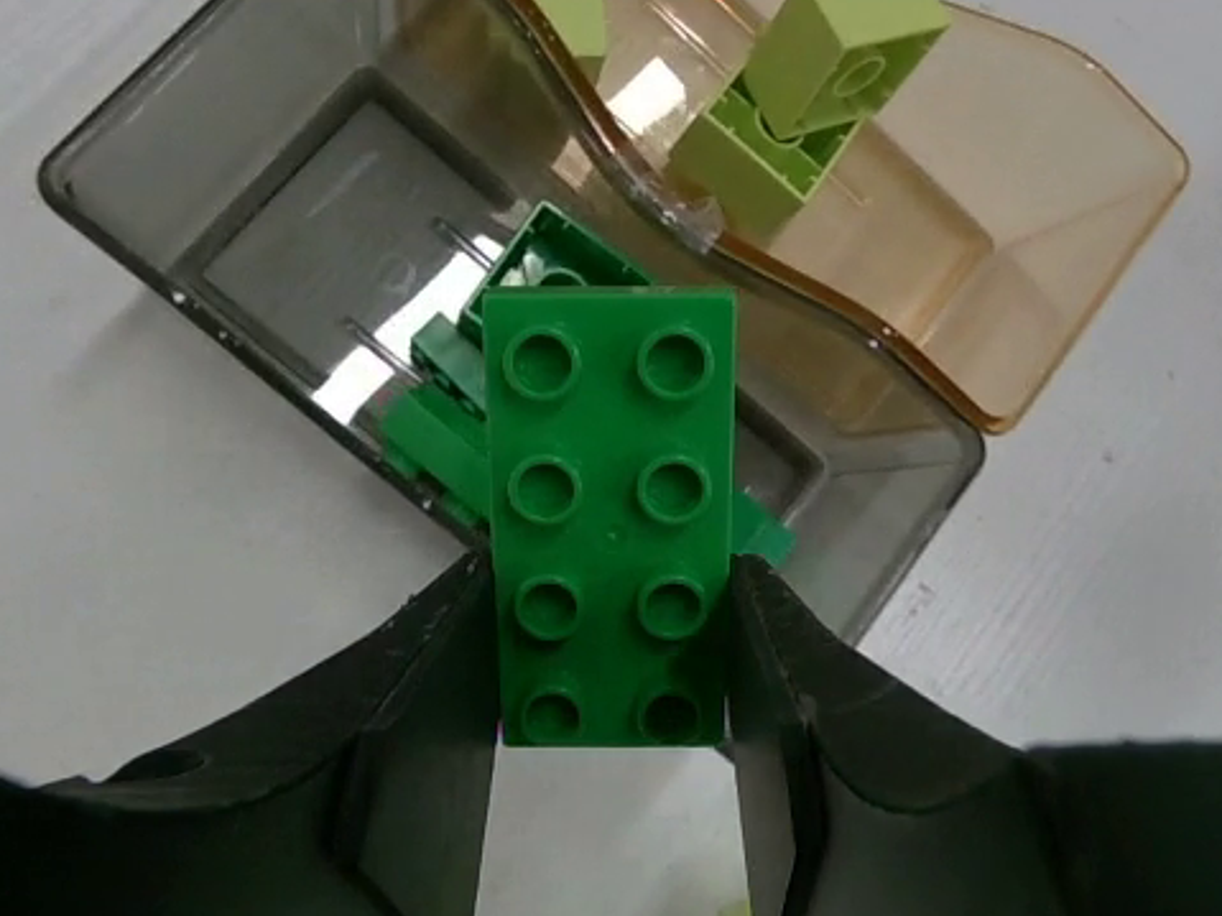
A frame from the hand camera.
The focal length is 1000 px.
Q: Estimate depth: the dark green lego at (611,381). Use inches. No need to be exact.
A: 5in.
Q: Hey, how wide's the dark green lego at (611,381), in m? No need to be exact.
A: 0.03m.
